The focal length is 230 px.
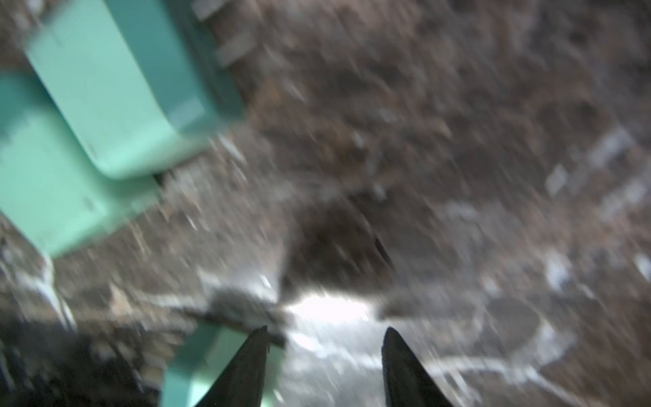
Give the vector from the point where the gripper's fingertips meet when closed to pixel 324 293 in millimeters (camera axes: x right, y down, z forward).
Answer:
(1, -14, 9)

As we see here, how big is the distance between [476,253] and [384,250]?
0.04m

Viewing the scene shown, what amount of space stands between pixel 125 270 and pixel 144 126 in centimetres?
7.9

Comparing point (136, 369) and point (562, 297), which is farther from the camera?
point (136, 369)

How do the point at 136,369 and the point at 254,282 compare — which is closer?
the point at 254,282

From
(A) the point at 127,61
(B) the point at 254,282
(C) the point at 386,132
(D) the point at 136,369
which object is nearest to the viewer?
(A) the point at 127,61

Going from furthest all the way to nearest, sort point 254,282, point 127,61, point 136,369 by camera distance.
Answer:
1. point 136,369
2. point 254,282
3. point 127,61

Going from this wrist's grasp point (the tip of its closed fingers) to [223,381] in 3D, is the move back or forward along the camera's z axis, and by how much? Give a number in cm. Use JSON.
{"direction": "back", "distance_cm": 2.9}

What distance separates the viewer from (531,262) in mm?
92

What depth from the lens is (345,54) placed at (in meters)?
0.08

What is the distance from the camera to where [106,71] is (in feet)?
0.21

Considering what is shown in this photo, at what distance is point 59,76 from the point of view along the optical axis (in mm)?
66

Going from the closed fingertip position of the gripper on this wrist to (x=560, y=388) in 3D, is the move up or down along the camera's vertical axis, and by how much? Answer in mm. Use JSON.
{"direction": "down", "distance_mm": 27}

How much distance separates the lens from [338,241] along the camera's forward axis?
0.319 feet

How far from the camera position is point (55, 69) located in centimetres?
6.6

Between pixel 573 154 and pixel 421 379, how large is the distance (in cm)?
9.0

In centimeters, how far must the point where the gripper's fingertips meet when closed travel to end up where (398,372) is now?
3.1

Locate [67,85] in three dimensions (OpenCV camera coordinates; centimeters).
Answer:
(-7.4, -3.3, 6.7)

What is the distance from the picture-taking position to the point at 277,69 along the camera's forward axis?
0.08 meters

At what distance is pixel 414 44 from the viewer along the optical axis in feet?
0.25

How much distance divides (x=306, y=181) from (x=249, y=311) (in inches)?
2.58

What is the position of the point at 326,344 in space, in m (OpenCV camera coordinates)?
(0.002, 0.062, 0.111)

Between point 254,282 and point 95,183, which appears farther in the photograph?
point 254,282

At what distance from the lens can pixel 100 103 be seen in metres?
0.07

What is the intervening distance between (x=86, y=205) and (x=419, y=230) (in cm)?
11.9

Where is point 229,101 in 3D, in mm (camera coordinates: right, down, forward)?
(-31, -33, 76)

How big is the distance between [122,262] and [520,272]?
0.583 ft
